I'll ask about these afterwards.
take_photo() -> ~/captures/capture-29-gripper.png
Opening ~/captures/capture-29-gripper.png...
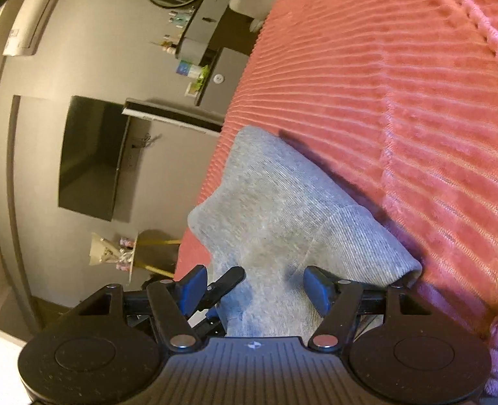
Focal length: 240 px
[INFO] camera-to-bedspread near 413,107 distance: 0.4ft
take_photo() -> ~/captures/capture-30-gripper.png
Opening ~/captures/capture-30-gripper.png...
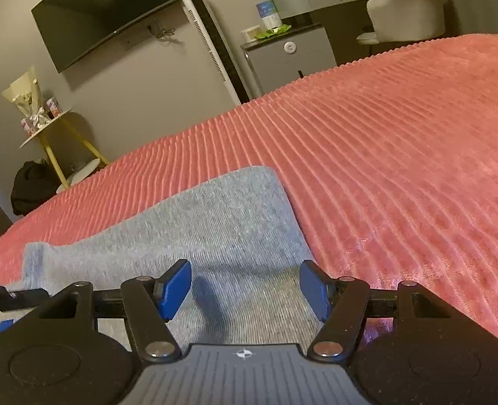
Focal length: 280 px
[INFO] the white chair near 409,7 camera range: 2.9ft
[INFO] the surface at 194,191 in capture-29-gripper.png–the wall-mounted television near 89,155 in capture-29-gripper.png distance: 3.2ft
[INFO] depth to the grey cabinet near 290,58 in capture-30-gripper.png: 4.0ft
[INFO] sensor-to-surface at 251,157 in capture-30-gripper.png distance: 1.1ft
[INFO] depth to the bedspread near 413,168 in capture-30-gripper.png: 0.7ft
